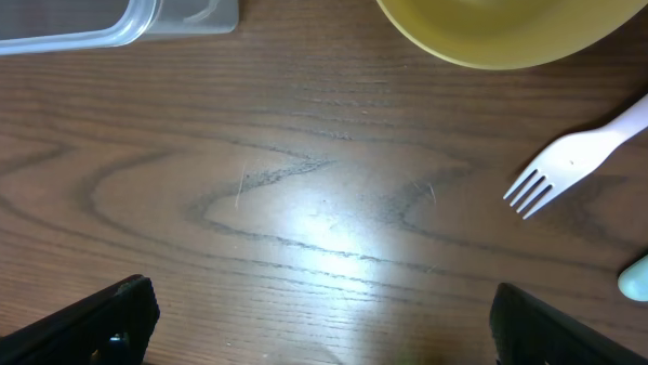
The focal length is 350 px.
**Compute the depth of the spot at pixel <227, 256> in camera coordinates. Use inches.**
approx. 10.2 in

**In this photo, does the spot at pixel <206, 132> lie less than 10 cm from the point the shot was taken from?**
no

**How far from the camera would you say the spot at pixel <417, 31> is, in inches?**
approx. 6.1 in

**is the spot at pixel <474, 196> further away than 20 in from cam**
no

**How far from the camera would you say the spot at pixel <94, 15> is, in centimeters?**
approx. 21.7 cm

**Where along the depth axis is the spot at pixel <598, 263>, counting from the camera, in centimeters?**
approx. 20.6 cm

